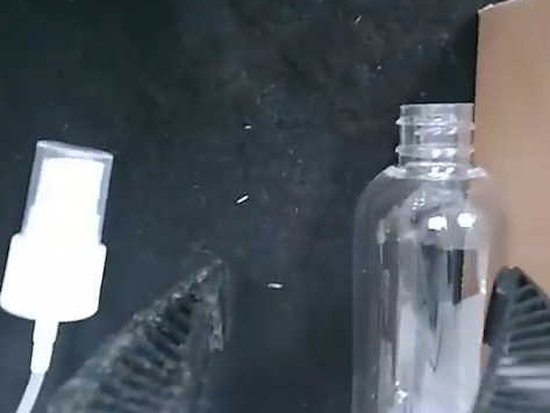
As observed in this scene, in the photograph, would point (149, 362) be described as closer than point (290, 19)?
Yes

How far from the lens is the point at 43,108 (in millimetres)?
142

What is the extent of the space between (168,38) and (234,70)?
2.0cm

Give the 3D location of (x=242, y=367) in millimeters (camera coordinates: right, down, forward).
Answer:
(-10, 51, 167)

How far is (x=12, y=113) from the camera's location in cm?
14.0

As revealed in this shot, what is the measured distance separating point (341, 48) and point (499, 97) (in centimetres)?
4.8

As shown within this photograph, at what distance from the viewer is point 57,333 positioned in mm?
153

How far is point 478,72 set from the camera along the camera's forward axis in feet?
0.54

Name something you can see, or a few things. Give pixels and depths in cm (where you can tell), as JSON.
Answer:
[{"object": "cardboard box", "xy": [544, 136], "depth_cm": 13.5}, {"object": "clear capless bottle", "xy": [422, 311]}]

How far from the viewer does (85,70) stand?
5.60 inches

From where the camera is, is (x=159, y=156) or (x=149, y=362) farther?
(x=159, y=156)

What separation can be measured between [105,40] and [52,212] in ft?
0.16

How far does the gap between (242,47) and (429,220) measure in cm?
7.0

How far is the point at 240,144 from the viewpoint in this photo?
15.4cm

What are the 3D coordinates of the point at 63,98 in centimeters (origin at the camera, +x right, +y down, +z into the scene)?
(-5.6, -2.9, 14.2)

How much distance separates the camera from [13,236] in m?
0.15

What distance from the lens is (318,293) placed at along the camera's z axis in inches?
6.62
